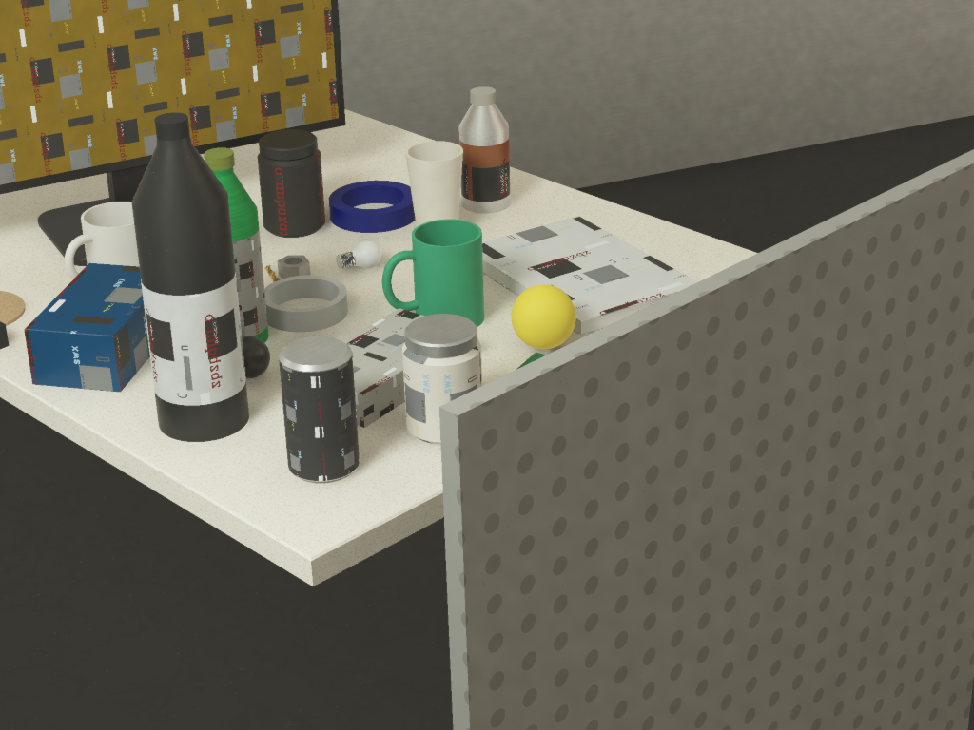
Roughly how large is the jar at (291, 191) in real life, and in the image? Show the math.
Real size ≈ 12.6 cm
Edges: (287, 129), (294, 236)
Size in pixels = sqrt((294 - 287)^2 + (236 - 129)^2) = 107 px
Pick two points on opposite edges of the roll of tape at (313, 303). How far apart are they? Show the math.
Real size ≈ 8.5 cm
Edges: (266, 303), (346, 303)
Size in pixels = 346 - 266 = 80 px
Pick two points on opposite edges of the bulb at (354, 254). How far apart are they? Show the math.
Real size ≈ 4.9 cm
Edges: (336, 255), (380, 253)
Size in pixels = sqrt((380 - 336)^2 + (255 - 253)^2) = 44 px
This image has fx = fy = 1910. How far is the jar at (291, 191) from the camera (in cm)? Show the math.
Distance from the camera = focal length * real size / size in pixels = 1910 * 12.6 / 107 = 224.9 cm
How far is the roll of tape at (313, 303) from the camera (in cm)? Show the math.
Distance from the camera = focal length * real size / size in pixels = 1910 * 8.5 / 80 = 202.9 cm
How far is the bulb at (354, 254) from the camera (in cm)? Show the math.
Distance from the camera = focal length * real size / size in pixels = 1910 * 4.9 / 44 = 212.7 cm
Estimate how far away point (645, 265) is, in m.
2.118
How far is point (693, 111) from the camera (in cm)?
487.4
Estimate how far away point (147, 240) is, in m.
1.742
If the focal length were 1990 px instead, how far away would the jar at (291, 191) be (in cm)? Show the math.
Distance from the camera = focal length * real size / size in pixels = 1990 * 12.6 / 107 = 234.3 cm
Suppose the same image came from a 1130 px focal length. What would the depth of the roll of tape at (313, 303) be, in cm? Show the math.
Distance from the camera = focal length * real size / size in pixels = 1130 * 8.5 / 80 = 120.1 cm
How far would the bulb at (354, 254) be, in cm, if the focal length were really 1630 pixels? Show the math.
Distance from the camera = focal length * real size / size in pixels = 1630 * 4.9 / 44 = 181.5 cm
